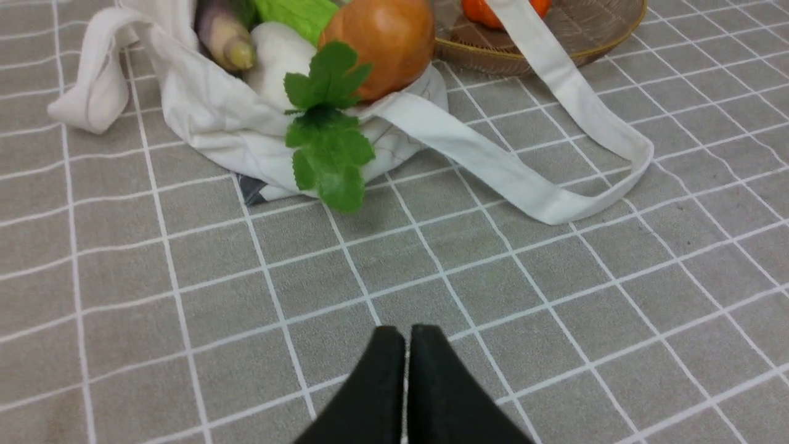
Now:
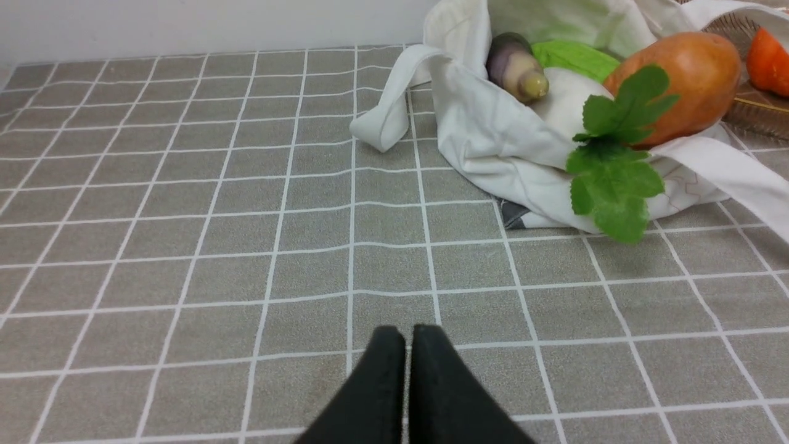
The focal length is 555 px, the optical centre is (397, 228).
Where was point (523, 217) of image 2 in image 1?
[261, 191]
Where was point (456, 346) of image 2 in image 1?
[203, 346]
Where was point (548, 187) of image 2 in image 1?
[278, 158]
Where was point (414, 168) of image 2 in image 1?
[140, 147]
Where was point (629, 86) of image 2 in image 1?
[319, 62]
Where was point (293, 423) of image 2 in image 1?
out of view
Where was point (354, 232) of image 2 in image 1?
[75, 240]
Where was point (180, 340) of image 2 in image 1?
out of view
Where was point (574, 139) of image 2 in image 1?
[287, 113]
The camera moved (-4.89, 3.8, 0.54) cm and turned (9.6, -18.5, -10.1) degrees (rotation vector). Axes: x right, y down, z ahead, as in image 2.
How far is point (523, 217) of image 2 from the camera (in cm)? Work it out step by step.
In image 1: (261, 191)
Lens distortion: small
Corrected for the turn = (261, 191) rotated by (-9.6, 18.5, 10.1) degrees = (443, 277)
Shift in x = 443 - 523 = -80 px
Pixels from centre = 443 - 397 = 46 px
Depth = (focal length · move right - pixels from centre · move ahead) / shift = (555 · (-4.89) - 46 · 0.54) / (-80) = (-2713.95 - 24.84) / (-80) = -2738.79 / (-80) = 34.2 cm
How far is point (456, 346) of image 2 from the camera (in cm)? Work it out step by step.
In image 1: (203, 346)
Lens distortion: small
Corrected for the turn = (203, 346) rotated by (-9.6, 18.5, 10.1) degrees = (360, 417)
Shift in x = 360 - 456 = -96 px
Pixels from centre = 360 - 397 = -37 px
Depth = (focal length · move right - pixels from centre · move ahead) / shift = (555 · (-4.89) - (-37) · 0.54) / (-96) = (-2713.95 - (-19.98)) / (-96) = -2693.97 / (-96) = 28.1 cm
